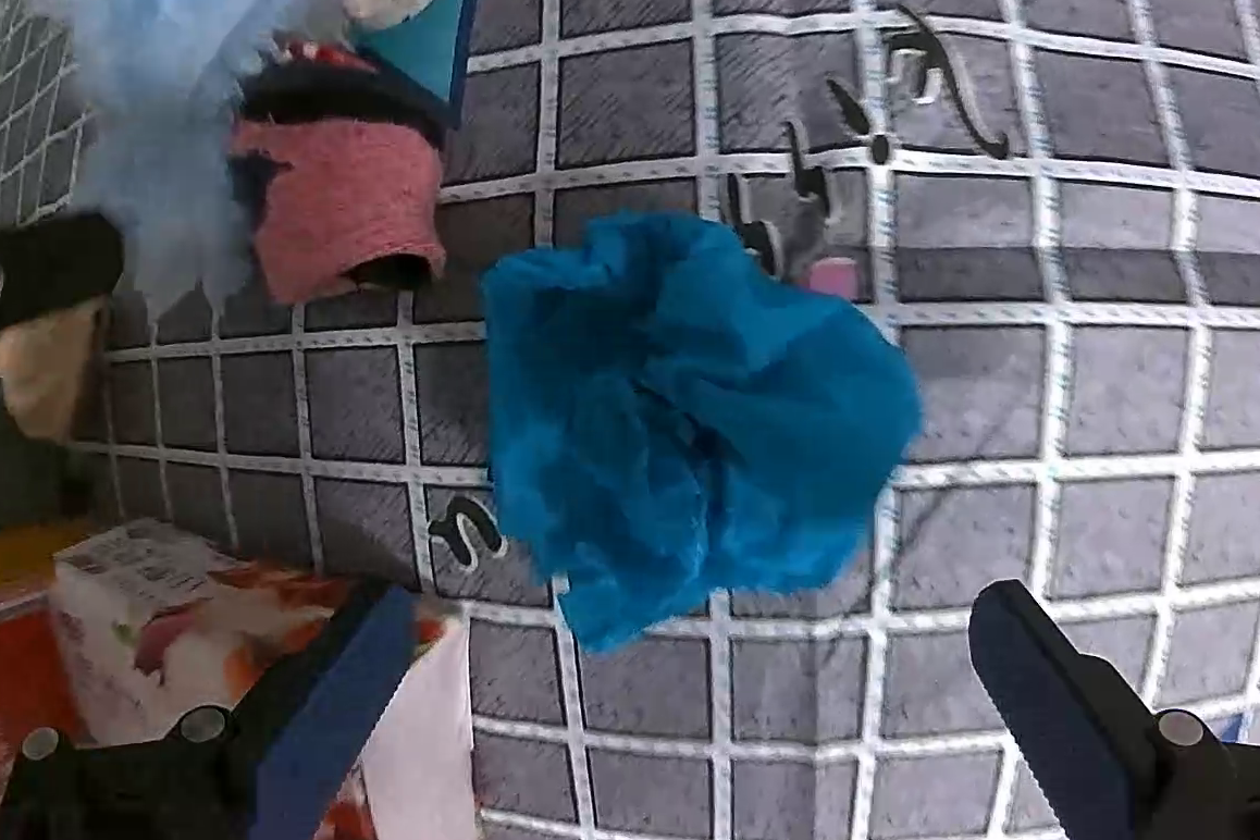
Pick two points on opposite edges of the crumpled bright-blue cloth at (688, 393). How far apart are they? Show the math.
True span: about 7.9 cm
Opposite edges: (634, 212), (749, 592)
Span in the image = sqrt((749 - 634)^2 + (592 - 212)^2) = 397 px
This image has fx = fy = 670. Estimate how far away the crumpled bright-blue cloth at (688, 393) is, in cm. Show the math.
Depth = focal length * true span / span in the image = 670 * 7.9 / 397 = 13.3 cm
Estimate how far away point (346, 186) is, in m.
0.126
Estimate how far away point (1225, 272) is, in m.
0.131
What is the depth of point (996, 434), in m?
0.146
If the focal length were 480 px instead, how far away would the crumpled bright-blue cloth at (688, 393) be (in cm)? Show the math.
Depth = focal length * true span / span in the image = 480 * 7.9 / 397 = 9.6 cm
